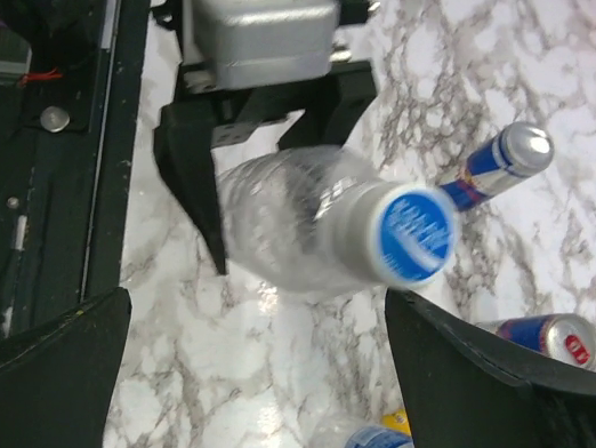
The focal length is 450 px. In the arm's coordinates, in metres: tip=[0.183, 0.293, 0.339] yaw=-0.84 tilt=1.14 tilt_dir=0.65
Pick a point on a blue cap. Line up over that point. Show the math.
Blue cap: at (416, 233)
Spot straight below the gripper: (218, 340)
Error right in the image ~ 0.038 m
Error up in the image ~ 0.011 m
Image right, in the arm's axes = (cos(yaw), sin(yaw)) = (cos(-0.84), sin(-0.84)) = (0.667, -0.745)
Image up, in the arm's axes = (-sin(yaw), cos(yaw)) = (0.745, 0.667)
Move = error right * image right + error up * image up = 0.038 * (0.667, -0.745) + 0.011 * (0.745, 0.667) = (0.034, -0.021) m
Target = tip + move = (0.183, 0.293) + (0.034, -0.021) = (0.217, 0.272) m
Distance to move = sqrt(0.034**2 + (-0.021)**2) = 0.040 m
Lined up already (within 0.02 m)? 0.040 >= 0.02, so no
